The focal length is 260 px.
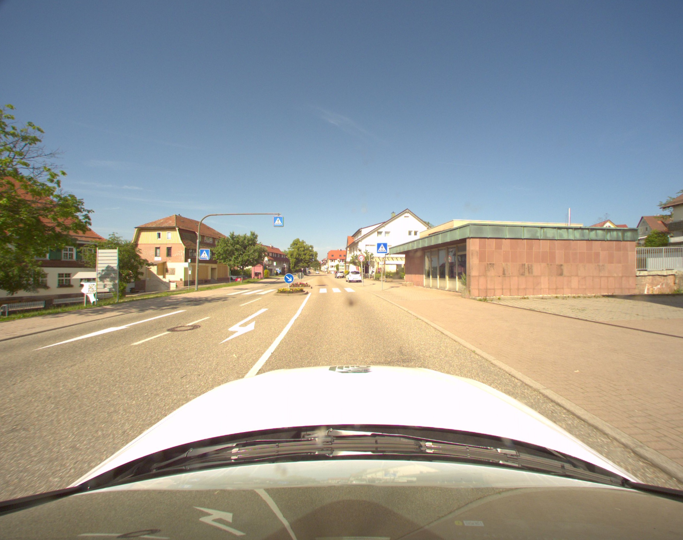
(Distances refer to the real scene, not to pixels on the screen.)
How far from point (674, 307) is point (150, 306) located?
68.4 feet

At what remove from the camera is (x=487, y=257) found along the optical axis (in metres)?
12.1

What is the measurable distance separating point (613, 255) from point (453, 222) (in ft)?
64.6

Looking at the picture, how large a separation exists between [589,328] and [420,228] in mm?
44105

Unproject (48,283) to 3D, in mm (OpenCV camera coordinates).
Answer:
(-38515, 1879, 33060)

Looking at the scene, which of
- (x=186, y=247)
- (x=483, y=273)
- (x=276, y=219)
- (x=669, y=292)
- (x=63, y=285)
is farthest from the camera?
(x=186, y=247)

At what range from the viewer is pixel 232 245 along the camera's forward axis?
95.1 ft

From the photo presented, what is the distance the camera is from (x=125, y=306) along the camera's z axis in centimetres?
1140

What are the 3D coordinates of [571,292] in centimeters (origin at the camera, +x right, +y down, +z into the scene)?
(1105, 115, 1256)

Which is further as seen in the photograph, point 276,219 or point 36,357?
point 276,219

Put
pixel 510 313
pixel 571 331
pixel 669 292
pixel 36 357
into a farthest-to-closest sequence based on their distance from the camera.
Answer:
pixel 669 292 → pixel 510 313 → pixel 571 331 → pixel 36 357

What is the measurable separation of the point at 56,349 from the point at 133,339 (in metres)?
1.27

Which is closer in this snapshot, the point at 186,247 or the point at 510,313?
the point at 510,313

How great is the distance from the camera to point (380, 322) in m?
7.35

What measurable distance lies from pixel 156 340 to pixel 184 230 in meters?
50.6

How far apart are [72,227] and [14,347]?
5799 millimetres

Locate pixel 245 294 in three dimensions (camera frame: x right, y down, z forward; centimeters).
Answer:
(-679, 174, 1731)

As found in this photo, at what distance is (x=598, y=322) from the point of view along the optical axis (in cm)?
660

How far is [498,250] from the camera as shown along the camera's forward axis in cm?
1210

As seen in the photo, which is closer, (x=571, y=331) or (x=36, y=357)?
(x=36, y=357)

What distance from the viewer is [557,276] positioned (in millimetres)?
12499

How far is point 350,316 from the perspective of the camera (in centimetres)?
844

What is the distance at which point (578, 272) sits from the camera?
41.5 feet
